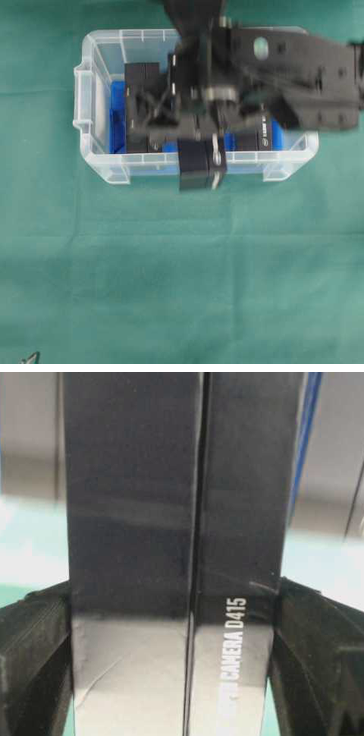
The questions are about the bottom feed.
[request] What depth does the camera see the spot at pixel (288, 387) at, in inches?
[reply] 4.1 inches
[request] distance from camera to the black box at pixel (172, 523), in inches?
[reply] 4.6 inches
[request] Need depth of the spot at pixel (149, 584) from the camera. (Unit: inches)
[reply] 4.8 inches
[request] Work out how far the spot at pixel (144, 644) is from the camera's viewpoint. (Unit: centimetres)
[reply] 12.8 centimetres
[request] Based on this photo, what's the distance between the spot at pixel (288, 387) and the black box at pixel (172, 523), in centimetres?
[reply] 3.6 centimetres
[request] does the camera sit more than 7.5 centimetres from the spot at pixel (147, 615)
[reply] Yes
